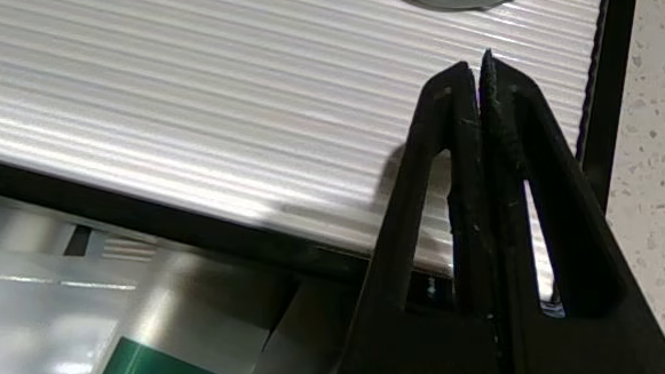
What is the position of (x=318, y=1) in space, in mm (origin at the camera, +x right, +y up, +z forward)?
(-3, 48, 189)

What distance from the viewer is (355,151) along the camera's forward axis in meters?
0.176

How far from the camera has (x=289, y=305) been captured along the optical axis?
20.3cm

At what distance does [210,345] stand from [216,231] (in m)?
0.041

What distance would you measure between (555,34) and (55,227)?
146 mm

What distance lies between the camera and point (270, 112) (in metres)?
0.180

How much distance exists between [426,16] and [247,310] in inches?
3.53

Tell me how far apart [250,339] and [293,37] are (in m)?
0.079

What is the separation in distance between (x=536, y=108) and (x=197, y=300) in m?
0.118

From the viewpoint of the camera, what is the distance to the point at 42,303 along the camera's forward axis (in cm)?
20.5

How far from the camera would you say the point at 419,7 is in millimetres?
187

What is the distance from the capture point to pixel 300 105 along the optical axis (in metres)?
0.180

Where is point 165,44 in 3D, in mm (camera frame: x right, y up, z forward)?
(-41, 36, 188)

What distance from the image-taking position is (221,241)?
0.558 feet

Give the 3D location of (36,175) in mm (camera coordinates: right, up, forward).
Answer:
(-67, 3, 178)

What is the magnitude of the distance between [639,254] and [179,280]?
0.469 ft

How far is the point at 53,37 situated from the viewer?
19.0 cm

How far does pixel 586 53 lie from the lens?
0.601ft
